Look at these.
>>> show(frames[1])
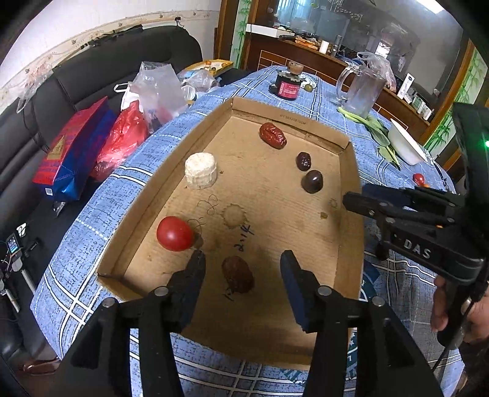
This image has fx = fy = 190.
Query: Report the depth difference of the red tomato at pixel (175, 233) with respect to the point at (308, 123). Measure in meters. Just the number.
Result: -0.116
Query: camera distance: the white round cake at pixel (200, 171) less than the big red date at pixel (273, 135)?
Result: yep
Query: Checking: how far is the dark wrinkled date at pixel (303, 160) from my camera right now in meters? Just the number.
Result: 0.228
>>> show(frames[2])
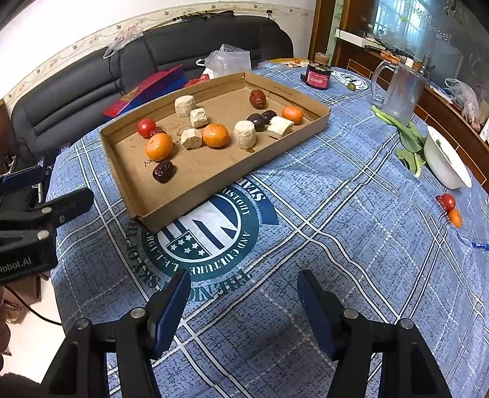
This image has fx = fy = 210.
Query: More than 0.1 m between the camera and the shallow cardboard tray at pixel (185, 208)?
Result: yep
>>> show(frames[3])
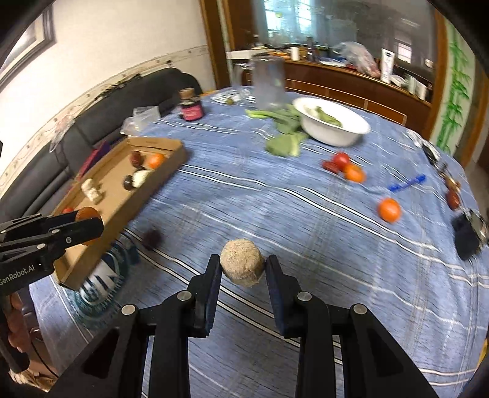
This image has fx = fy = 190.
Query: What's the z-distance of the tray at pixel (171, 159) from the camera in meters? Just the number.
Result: 0.283
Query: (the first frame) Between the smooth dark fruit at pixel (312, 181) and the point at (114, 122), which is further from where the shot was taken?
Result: point at (114, 122)
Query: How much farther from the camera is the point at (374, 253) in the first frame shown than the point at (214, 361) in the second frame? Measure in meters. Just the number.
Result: 0.068
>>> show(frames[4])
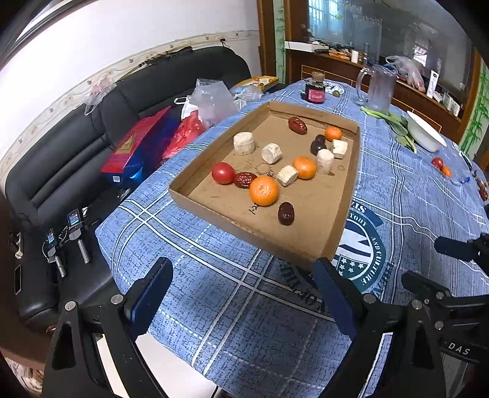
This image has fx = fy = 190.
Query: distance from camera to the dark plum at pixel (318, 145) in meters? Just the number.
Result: 0.277
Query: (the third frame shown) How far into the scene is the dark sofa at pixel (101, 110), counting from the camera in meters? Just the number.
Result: 0.798
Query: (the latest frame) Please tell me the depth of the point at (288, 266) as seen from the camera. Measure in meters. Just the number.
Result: 0.188
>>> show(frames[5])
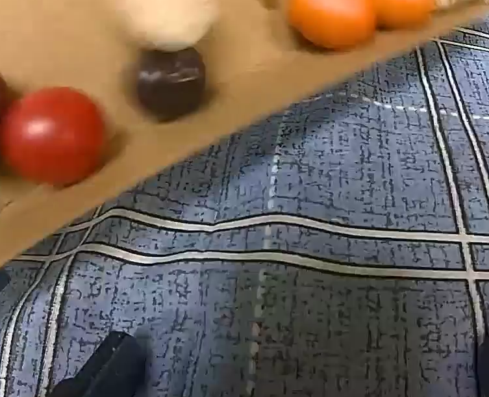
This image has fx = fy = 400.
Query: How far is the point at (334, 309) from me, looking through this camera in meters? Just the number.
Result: 0.114
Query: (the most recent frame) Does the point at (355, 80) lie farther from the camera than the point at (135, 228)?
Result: yep
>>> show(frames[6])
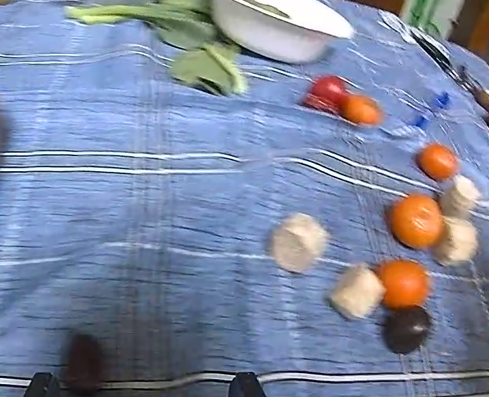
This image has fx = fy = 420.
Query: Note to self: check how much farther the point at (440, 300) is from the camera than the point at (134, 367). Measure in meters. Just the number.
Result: 0.078
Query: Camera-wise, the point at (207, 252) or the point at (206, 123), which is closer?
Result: point at (207, 252)
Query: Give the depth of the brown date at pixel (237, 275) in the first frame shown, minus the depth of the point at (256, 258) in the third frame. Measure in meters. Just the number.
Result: 0.031
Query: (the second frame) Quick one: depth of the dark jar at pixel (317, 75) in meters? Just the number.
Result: 0.388
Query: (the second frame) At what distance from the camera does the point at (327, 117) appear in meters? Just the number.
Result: 0.273
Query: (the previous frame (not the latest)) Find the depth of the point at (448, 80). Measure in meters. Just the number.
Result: 0.180
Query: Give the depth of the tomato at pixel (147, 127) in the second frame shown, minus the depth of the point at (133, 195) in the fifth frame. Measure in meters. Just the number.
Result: 0.109
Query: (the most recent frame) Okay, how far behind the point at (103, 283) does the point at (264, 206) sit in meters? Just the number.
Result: 0.066
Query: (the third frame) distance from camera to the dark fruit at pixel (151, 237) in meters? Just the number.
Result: 0.210
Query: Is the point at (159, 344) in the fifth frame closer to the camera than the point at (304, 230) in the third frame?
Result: yep
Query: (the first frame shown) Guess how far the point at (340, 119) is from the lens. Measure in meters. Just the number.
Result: 0.368
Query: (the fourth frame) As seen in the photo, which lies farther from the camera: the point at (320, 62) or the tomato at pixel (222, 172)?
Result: point at (320, 62)
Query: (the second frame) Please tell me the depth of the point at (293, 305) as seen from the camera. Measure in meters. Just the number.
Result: 0.154
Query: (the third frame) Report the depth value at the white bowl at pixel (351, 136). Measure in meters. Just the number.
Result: 0.263
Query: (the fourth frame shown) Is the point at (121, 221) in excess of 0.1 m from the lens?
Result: yep
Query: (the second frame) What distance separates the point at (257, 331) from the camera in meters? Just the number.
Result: 0.140
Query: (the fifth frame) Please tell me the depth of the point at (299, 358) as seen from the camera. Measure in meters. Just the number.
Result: 0.106
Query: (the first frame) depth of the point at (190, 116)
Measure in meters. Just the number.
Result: 0.261
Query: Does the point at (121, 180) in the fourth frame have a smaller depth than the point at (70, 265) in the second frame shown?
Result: nope
